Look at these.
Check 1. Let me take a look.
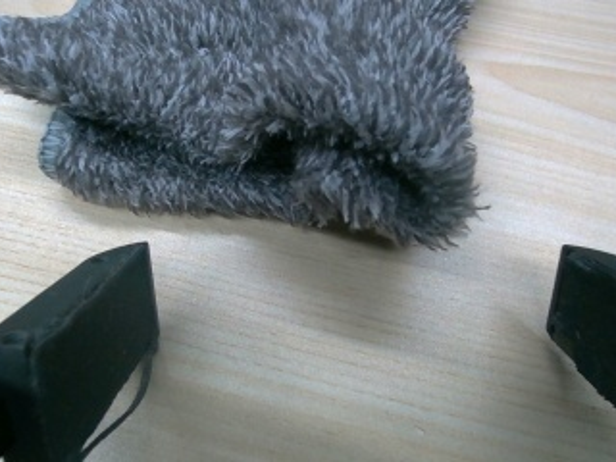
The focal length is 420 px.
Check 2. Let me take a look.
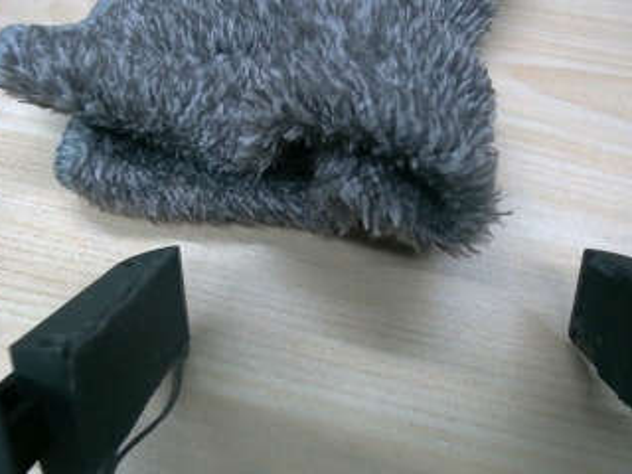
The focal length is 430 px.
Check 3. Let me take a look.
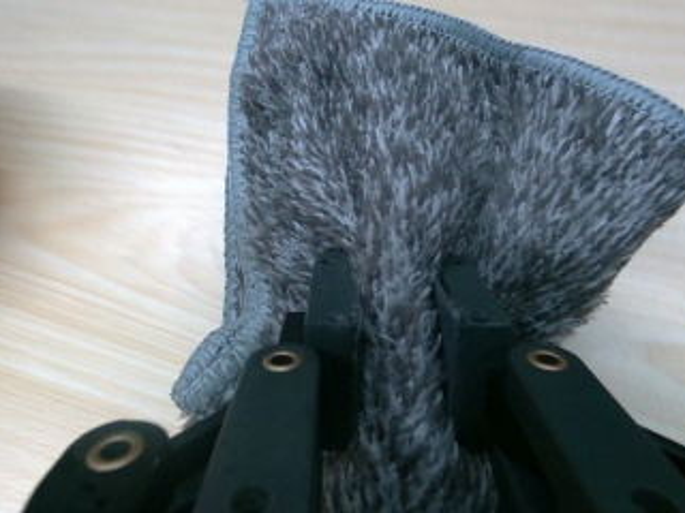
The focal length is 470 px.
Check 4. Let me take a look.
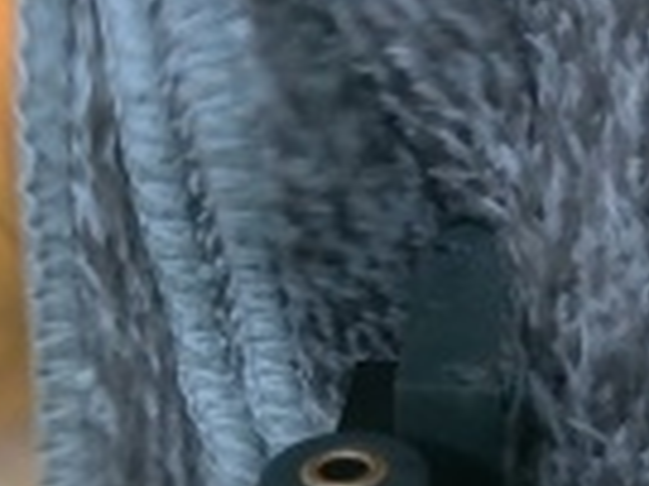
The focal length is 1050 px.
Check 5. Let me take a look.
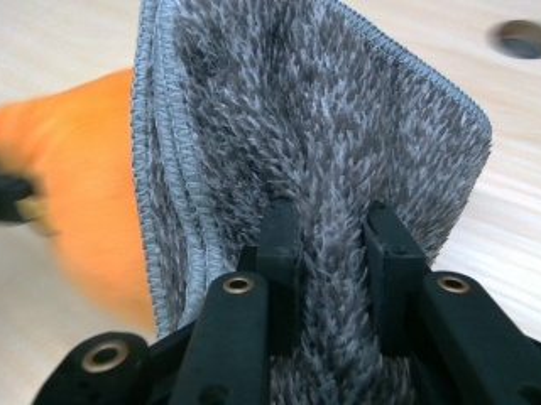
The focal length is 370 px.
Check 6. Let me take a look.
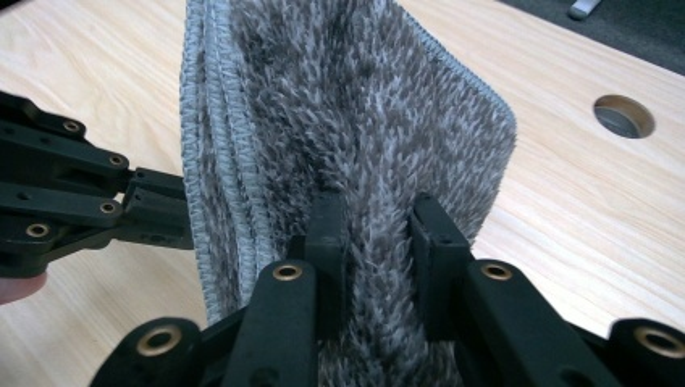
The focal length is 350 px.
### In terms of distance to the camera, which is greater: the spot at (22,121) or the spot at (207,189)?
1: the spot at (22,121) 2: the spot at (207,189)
1

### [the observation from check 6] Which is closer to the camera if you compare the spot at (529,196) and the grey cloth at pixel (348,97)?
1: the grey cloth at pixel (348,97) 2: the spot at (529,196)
1

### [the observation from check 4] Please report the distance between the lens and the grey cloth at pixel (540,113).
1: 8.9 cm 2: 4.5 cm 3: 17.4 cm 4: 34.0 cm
1

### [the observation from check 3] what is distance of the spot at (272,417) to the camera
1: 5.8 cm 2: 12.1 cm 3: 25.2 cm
1

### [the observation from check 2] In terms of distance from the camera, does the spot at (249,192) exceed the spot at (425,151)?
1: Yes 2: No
1

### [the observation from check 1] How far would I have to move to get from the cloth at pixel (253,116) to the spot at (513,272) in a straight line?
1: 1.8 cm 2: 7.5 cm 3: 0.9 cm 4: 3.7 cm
2

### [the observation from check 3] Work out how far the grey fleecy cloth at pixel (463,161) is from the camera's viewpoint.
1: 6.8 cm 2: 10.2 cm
2

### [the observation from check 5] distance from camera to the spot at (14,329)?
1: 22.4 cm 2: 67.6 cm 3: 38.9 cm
1

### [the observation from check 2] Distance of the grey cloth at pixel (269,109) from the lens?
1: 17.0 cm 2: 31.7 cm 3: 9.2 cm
3

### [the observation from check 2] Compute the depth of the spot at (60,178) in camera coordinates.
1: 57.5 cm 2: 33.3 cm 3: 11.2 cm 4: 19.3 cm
3

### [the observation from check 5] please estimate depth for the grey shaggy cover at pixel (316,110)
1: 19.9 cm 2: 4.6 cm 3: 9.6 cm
3

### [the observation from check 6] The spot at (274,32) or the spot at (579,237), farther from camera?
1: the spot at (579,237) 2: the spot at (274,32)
1

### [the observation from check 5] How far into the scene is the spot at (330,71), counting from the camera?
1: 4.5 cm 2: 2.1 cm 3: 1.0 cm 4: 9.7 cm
4

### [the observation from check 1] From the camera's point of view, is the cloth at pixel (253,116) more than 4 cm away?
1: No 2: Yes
2

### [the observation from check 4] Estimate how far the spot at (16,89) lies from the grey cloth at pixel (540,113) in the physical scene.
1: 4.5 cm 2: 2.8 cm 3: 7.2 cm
1

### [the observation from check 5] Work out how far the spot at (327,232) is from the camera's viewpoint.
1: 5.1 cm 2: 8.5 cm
2

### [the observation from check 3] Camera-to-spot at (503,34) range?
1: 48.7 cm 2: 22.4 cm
2

